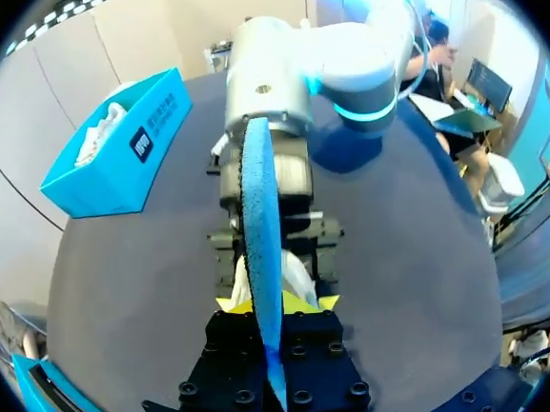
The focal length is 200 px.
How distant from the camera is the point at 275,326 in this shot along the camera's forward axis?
6.9 cm

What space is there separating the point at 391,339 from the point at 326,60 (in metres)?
0.325

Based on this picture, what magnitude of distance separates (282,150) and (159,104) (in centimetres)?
37.0

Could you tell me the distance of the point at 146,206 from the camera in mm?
315

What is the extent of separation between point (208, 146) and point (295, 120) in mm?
260

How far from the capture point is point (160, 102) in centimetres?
34.9

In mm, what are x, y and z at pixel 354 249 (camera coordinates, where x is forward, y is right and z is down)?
(242, 102, 56)

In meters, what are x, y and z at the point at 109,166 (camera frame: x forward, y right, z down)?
(0.227, -0.253, -0.065)

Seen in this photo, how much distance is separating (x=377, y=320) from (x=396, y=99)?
282 millimetres

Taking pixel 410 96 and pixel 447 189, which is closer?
pixel 447 189

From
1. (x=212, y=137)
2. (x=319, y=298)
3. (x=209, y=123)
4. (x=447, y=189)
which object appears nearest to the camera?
(x=319, y=298)

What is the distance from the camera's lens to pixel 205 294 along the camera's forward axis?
0.227m

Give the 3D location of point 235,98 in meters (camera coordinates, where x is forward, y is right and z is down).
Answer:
(0.179, -0.039, -0.108)

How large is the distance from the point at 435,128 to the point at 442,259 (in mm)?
773

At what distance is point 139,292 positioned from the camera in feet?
0.749

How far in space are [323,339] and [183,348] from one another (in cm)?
21.7

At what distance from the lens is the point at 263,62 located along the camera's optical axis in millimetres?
174

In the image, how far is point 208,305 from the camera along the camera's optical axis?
21.8 cm

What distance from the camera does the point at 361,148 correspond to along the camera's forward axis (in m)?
0.340

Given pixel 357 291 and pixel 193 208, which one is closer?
pixel 357 291

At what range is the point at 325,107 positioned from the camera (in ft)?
1.392

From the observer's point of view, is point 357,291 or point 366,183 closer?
point 357,291

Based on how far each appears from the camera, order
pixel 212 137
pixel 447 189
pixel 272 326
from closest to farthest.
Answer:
pixel 272 326, pixel 447 189, pixel 212 137
